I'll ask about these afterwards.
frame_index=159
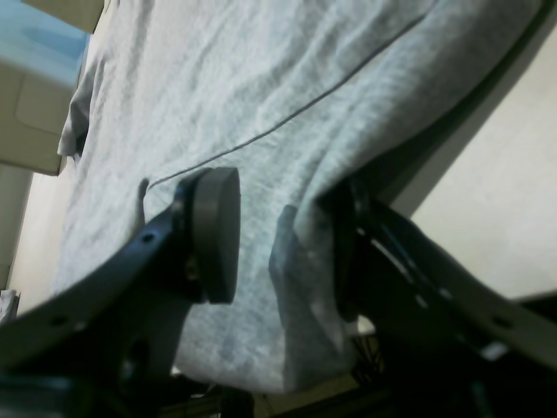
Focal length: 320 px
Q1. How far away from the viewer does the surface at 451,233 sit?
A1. 9.4 cm

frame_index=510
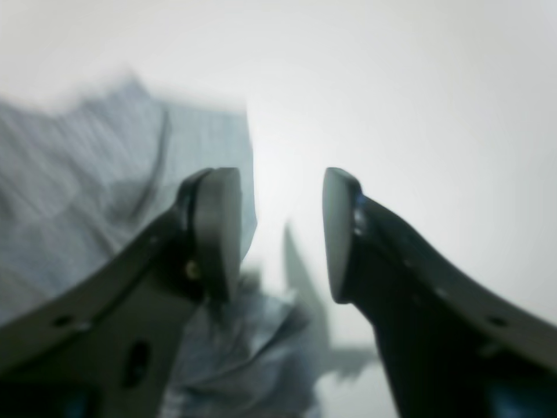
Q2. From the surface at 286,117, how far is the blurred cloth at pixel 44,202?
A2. 14.9 cm

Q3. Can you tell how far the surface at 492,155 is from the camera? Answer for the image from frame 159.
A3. 8.9 cm

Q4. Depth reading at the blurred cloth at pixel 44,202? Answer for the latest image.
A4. 18.9 cm

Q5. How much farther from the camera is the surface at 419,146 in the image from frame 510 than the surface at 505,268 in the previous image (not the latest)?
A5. 12.9 cm

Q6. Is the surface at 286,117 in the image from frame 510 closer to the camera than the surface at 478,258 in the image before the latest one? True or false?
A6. false

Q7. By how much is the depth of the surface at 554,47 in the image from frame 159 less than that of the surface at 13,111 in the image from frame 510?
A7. 10.6 cm

